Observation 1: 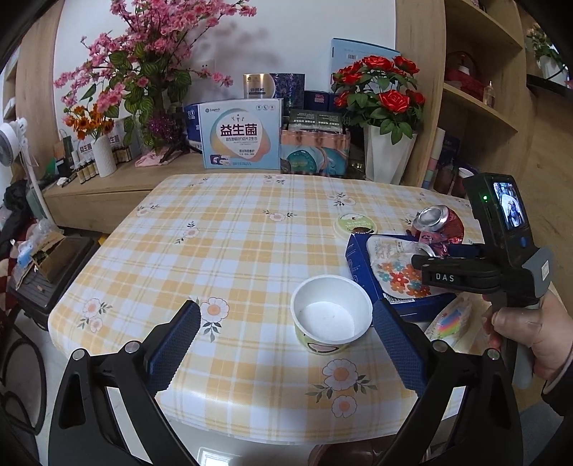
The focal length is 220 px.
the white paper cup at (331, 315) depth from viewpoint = 25.3 centimeters
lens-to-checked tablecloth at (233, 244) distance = 36.6 centimeters
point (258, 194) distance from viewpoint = 50.7 centimeters
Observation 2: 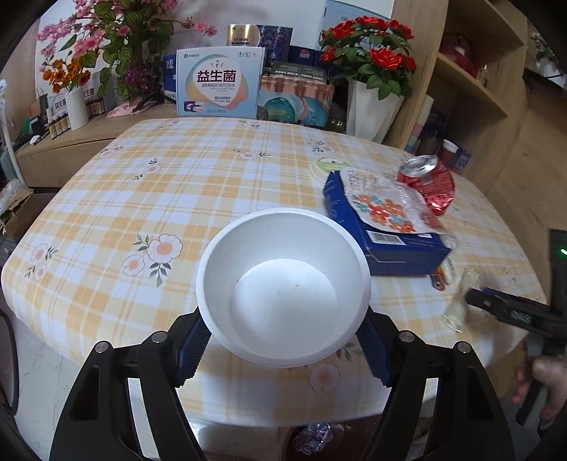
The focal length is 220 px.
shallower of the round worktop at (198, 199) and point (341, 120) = The round worktop at (198, 199)
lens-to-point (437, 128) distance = 71.7 centimeters
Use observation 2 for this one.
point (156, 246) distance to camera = 20.5 centimeters
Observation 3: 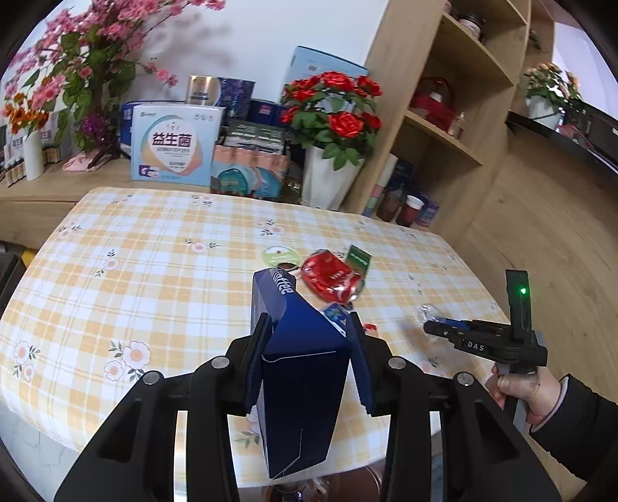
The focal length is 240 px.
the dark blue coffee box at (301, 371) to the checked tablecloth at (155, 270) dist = 33.9 centimeters
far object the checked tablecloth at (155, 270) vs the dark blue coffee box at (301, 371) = The checked tablecloth
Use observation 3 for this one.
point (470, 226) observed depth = 83.1 centimeters
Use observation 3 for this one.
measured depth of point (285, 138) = 67.9 centimeters
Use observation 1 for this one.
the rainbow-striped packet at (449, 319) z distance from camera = 20.5 centimeters
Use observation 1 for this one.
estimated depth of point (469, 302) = 21.3 centimeters
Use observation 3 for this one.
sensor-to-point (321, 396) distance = 9.4 centimeters
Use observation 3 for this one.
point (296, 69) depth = 62.6 centimeters
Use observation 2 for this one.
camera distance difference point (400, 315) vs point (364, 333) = 10.4 centimeters
